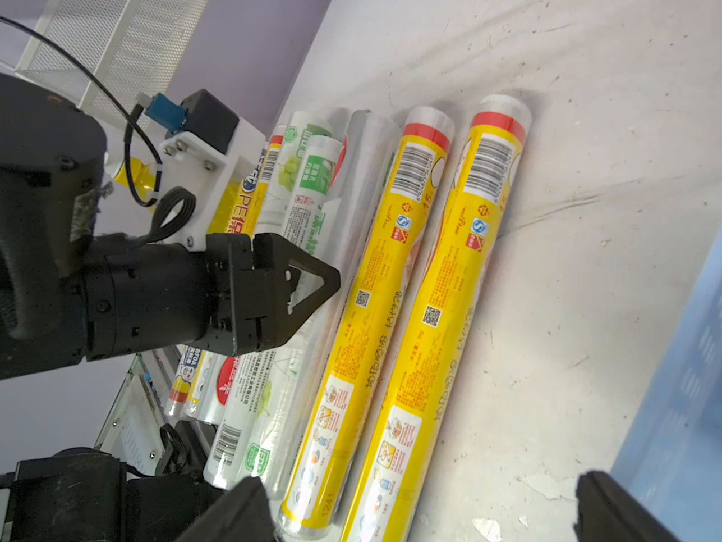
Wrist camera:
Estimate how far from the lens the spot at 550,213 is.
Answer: Somewhere near 23.4 centimetres.
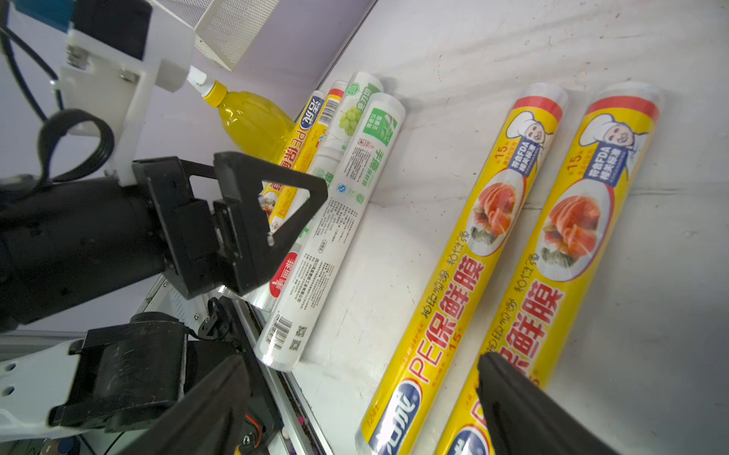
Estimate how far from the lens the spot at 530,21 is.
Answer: Somewhere near 27.8 centimetres.
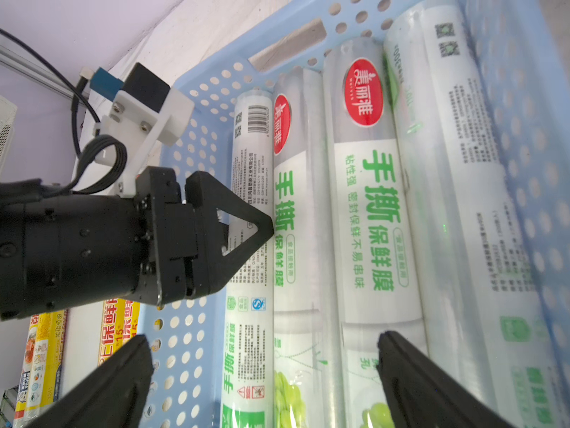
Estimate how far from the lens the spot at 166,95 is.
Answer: Somewhere near 17.6 centimetres.
